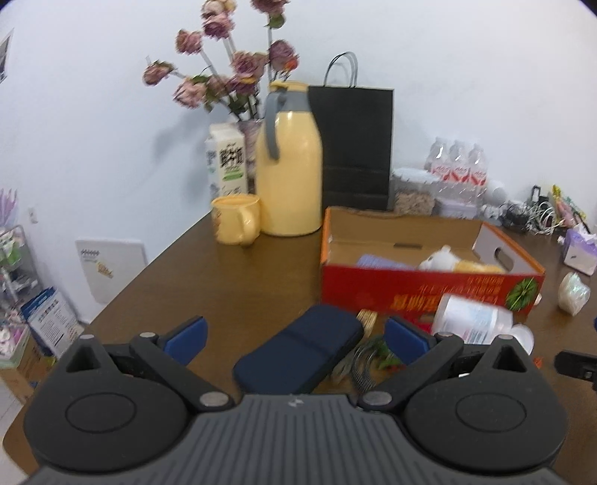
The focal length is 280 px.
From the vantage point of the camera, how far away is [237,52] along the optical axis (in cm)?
45.9

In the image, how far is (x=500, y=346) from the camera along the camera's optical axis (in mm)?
74

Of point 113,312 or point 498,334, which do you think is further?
point 113,312

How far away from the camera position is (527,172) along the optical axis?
65.1 cm

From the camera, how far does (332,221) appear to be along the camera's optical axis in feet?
1.691

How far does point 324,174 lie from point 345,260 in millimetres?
275

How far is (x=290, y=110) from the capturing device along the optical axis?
19.16 inches

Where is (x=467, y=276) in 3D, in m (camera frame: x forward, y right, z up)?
(0.286, 0.202, -0.032)

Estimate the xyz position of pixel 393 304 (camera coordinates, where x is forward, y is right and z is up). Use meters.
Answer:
(0.318, 0.117, -0.067)

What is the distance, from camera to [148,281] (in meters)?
0.401

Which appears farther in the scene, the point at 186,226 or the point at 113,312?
the point at 186,226

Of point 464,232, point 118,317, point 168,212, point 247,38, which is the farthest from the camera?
point 168,212

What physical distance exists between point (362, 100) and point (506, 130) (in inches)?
19.48

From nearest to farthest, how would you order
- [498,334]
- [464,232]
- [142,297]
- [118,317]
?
[498,334]
[118,317]
[142,297]
[464,232]

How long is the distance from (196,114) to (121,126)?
31.0cm

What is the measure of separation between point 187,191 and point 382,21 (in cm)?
78.2

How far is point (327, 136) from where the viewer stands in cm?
61.9

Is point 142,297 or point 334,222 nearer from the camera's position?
point 142,297

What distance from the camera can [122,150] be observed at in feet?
2.580

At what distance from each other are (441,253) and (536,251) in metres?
0.399

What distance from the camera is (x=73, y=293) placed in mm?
1118

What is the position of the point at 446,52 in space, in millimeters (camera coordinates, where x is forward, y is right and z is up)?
(555, 424, 559)

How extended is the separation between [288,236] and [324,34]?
1.852 ft
